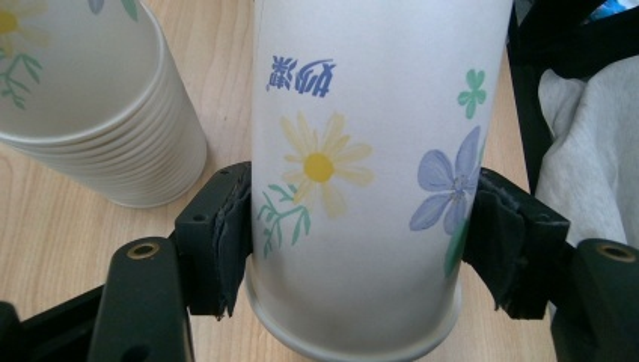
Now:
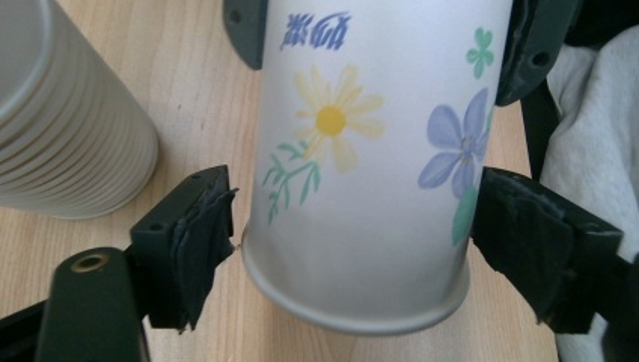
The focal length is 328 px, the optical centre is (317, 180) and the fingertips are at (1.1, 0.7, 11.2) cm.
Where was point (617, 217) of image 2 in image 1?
[601, 227]
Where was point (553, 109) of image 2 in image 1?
[547, 132]
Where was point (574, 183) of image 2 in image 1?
[564, 196]
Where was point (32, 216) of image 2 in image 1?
[103, 203]
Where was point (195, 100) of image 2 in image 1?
[238, 113]
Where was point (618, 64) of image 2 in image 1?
[605, 93]
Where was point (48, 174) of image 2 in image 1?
[127, 167]
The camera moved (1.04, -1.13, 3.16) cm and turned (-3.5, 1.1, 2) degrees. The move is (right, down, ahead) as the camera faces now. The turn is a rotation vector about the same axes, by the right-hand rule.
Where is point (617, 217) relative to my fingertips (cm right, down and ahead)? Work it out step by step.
Same point in image 1: (601, 227)
Lens distortion: small
Without the rotation = (601, 227) rotated by (3.5, -1.1, -2) degrees = (590, 197)
Disparity in x = 590 − 617 = -27 px
Pixels from centre = 590 − 317 = 273 px
Depth = (focal length × move right − pixels from centre × move ahead) ÷ disparity = (328 × 1.04 − 273 × 3.16) ÷ (-27) = (341.12 − 862.68) ÷ (-27) = -521.56 ÷ (-27) = 19.3 cm
Right of the camera = (x − centre x) × depth ÷ focal length = (617 − 317) × 19.3 ÷ 328 = 17.7 cm
Down from the camera = (y − centre y) × depth ÷ focal length = (217 − 180) × 19.3 ÷ 328 = 2.2 cm
From the fingertips = (right, down, depth) − fingertips = (17.7, 2.2, 19.3) − (1.1, 0.7, 11.2) = (16.6, 1.5, 8.1) cm
Would closing now pinch that exact spot? no
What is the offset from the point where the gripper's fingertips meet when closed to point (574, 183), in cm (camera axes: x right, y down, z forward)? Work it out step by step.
Same point in image 1: (564, 196)
Lens distortion: small
Without the rotation = (564, 196) rotated by (3.5, -1.1, -2) degrees = (554, 167)
Disparity in x = 554 − 574 = -20 px
Pixels from centre = 554 − 317 = 237 px
Depth = (focal length × move right − pixels from centre × move ahead) ÷ disparity = (328 × 1.04 − 237 × 3.16) ÷ (-20) = (341.12 − 748.92) ÷ (-20) = -407.8 ÷ (-20) = 20.4 cm
Right of the camera ≈ 16.2 cm
Down from the camera ≈ 0.2 cm
From the fingertips = (right, down, depth) − fingertips = (16.2, 0.2, 20.4) − (1.1, 0.7, 11.2) = (15.1, -0.5, 9.2) cm
Would closing now pinch that exact spot? no
